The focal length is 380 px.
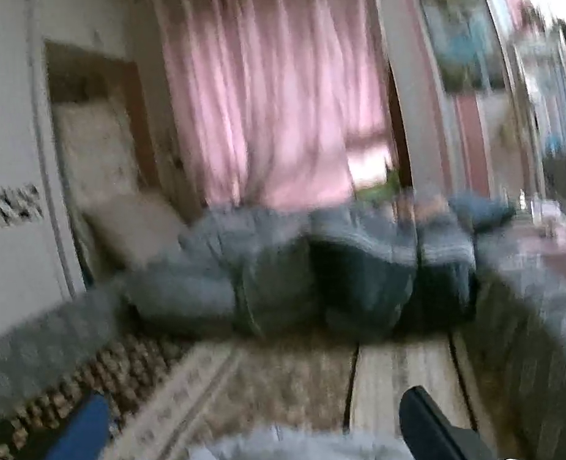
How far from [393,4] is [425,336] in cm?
189.8

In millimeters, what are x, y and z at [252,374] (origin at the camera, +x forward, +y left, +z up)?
(1084, 90, -435)

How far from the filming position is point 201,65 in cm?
216.9

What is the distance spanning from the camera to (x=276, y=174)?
7.125ft

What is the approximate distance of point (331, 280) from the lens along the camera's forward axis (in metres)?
1.228

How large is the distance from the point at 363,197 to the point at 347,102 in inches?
22.75

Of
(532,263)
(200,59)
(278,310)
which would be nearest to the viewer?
(532,263)

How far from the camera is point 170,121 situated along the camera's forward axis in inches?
92.10

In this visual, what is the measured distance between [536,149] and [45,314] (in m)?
2.659

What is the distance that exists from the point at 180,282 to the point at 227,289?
0.204 m

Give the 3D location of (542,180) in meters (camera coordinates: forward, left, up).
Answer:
(1.871, -1.559, 0.355)

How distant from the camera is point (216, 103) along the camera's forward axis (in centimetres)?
223.0

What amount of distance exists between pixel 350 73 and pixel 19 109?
1774 millimetres

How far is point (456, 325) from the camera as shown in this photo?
109.1cm

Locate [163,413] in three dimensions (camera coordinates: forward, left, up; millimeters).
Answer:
(914, 329, -501)

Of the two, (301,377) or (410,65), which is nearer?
(301,377)

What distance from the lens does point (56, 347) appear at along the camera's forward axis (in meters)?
1.193

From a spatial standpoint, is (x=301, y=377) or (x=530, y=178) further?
(x=530, y=178)

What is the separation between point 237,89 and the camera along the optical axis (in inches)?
85.18

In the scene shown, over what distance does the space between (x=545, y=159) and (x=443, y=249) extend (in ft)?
4.577

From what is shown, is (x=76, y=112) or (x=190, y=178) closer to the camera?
(x=76, y=112)

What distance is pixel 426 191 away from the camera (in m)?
1.716

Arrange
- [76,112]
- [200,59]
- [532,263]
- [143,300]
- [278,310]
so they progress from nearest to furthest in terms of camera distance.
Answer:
[532,263], [278,310], [143,300], [76,112], [200,59]
